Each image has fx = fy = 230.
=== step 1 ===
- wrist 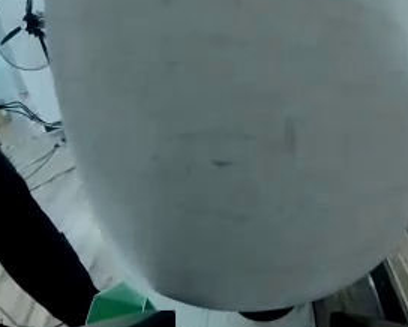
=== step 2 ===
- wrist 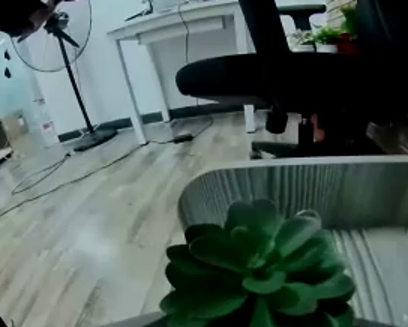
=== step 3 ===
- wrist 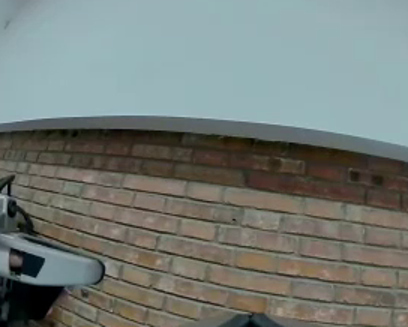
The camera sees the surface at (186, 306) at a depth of 0.59 m.
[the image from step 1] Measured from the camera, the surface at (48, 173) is 1.66 m away.
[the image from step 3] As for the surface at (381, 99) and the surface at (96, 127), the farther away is the surface at (96, 127).
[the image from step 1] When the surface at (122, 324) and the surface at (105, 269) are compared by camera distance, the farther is the surface at (105, 269).
